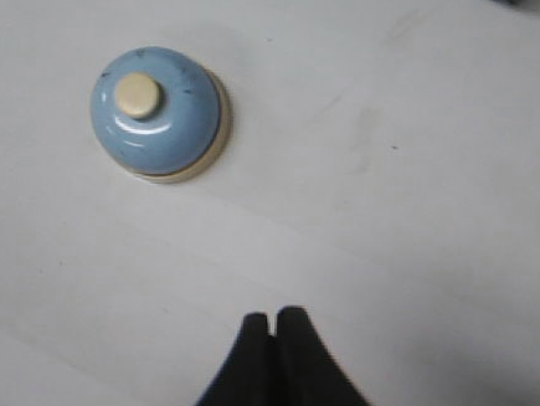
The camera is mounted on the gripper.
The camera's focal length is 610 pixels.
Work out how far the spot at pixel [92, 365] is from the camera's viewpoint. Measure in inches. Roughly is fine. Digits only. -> 12
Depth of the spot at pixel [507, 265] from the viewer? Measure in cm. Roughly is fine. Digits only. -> 28
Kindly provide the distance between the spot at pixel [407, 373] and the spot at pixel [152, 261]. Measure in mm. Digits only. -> 130
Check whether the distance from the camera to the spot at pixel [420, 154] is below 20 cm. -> no
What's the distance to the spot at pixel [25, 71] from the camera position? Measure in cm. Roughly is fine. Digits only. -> 32
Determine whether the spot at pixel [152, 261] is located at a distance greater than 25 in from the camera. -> no
